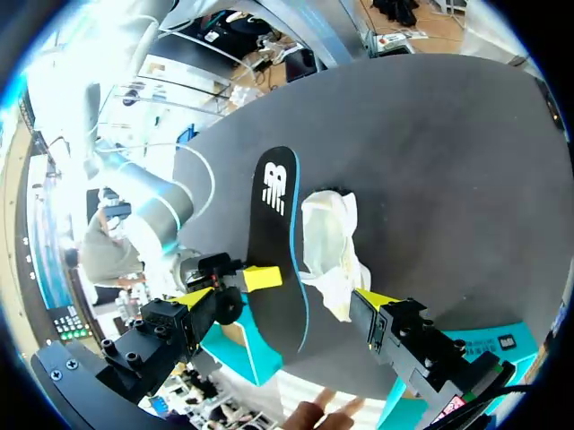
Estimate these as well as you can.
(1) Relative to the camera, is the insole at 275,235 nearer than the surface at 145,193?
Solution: yes
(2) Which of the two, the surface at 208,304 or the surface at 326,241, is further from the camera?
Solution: the surface at 326,241
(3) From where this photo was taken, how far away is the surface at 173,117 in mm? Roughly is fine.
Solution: 2447 mm
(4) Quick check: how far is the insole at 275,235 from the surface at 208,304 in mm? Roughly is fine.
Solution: 119 mm
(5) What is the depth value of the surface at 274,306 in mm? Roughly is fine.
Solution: 212 mm
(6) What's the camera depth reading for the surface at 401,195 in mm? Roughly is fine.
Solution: 322 mm
